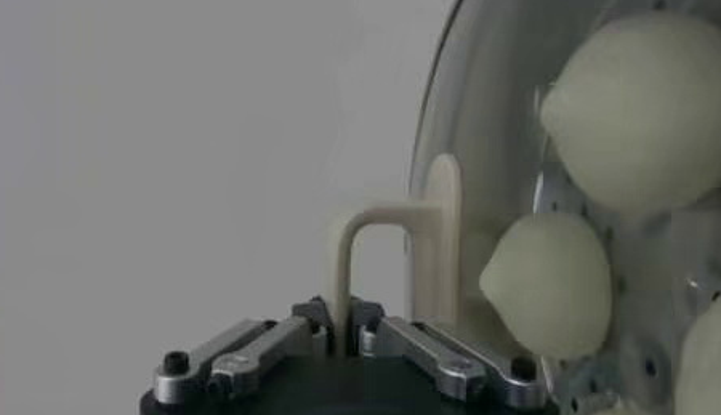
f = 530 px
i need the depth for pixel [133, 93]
approximately 50.0 cm
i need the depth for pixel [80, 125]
approximately 49.3 cm
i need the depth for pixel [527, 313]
approximately 26.5 cm
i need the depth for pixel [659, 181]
approximately 19.5 cm
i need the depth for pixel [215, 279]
approximately 52.3 cm
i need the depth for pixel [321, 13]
approximately 49.7 cm
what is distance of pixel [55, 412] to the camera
approximately 50.1 cm
